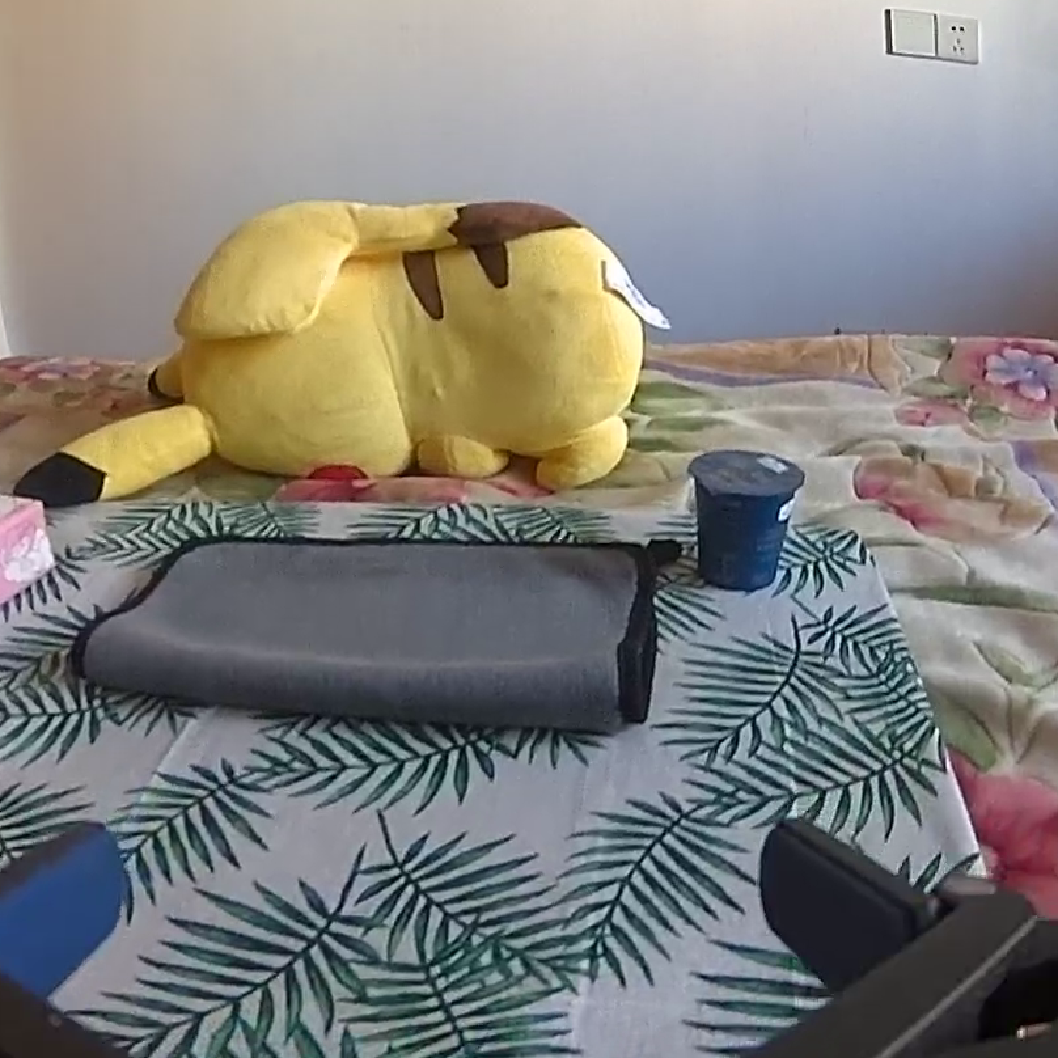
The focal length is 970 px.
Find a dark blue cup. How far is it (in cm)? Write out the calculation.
Location: (743, 490)
Opposite edges: (747, 452), (747, 591)
Size in pixels = 591 - 452 = 139 px
Actual size ≈ 8.0 cm
Depth = focal length * actual size / size in pixels = 970 * 8.0 / 139 = 55.8 cm
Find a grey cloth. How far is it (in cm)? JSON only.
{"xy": [409, 631], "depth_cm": 50.2}
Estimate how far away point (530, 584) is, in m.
0.544
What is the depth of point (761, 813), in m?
0.381
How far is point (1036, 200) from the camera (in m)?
1.365
